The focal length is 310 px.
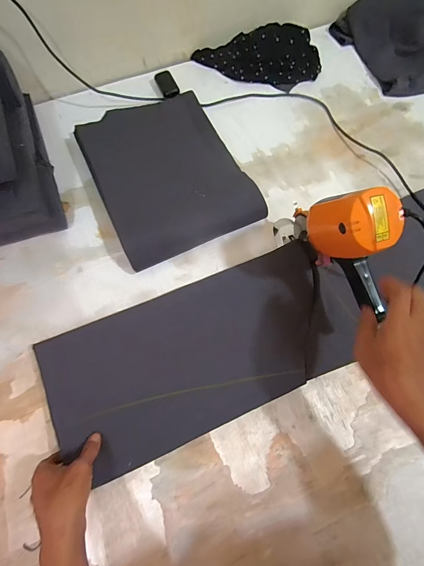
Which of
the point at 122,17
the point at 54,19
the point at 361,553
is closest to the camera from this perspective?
the point at 361,553

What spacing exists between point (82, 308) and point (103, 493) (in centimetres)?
31.5

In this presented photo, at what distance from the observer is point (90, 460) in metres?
0.455

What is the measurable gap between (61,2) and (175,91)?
28.0 centimetres

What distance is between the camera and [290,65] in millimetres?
814

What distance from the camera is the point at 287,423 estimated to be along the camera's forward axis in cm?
53.9

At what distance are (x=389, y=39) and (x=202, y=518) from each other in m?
1.195

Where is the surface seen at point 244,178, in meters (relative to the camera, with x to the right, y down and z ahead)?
(0.068, -0.219, 0.650)

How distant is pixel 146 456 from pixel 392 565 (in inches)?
16.17

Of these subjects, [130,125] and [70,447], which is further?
[130,125]

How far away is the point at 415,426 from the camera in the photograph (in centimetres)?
35.1

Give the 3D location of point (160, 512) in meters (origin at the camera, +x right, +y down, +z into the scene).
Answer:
(-0.081, 0.364, 0.490)

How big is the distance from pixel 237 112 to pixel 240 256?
397 millimetres

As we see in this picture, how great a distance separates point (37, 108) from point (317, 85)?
0.722m

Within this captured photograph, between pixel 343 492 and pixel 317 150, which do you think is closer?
pixel 343 492

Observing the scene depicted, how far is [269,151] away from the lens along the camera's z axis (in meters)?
0.745

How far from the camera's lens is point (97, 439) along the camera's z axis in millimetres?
491

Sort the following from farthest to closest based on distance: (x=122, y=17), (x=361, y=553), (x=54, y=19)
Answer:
1. (x=122, y=17)
2. (x=54, y=19)
3. (x=361, y=553)

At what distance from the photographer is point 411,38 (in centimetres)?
81.4

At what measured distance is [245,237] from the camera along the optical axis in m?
0.661

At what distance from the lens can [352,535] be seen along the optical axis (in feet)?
1.580

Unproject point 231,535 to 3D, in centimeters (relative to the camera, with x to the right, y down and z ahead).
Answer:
(3.0, 39.2, 48.0)

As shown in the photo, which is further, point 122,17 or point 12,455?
point 122,17
